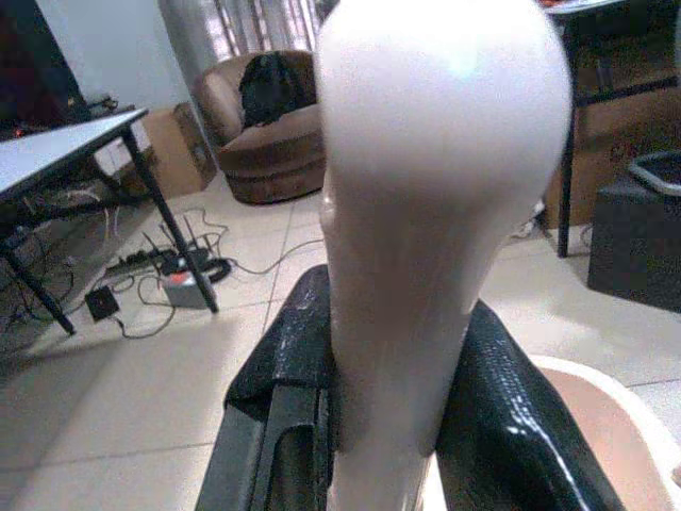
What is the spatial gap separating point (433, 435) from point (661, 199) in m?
1.032

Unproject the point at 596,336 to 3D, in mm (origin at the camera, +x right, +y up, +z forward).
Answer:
(559, -177, 954)

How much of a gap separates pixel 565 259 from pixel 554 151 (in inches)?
50.65

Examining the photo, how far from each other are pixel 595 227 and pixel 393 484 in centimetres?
107.7

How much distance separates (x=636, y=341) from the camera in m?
0.924

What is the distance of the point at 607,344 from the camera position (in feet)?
3.063

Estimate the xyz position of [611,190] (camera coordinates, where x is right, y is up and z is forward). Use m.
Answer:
(0.583, 0.146, 0.937)

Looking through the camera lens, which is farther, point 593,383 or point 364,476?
point 593,383

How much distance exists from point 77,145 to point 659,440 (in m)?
1.056

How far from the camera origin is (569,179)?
108.4cm

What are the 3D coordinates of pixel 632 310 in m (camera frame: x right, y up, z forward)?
(0.667, -0.123, 0.994)

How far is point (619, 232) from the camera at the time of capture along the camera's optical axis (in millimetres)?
961

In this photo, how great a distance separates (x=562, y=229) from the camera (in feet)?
3.811

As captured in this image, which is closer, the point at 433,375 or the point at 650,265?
the point at 433,375

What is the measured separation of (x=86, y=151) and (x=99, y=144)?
4.9cm

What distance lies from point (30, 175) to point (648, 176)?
1.198m

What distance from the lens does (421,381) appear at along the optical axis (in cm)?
6.3

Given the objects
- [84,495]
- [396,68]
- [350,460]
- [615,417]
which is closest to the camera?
[396,68]

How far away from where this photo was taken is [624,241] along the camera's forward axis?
96.4cm

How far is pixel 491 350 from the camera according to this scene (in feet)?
0.223

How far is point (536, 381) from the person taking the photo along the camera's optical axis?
6.4 centimetres

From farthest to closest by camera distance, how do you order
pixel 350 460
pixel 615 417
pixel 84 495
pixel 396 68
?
1. pixel 84 495
2. pixel 615 417
3. pixel 350 460
4. pixel 396 68

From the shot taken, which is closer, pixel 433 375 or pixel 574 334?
pixel 433 375
